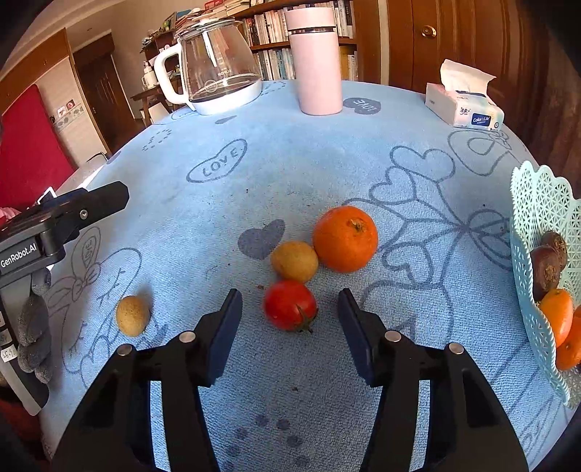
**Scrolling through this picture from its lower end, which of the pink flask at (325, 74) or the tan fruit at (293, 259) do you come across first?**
The tan fruit.

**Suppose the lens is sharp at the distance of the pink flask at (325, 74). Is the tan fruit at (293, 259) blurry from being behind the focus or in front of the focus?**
In front of the focus.

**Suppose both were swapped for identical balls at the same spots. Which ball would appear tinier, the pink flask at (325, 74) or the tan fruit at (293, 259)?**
The pink flask.

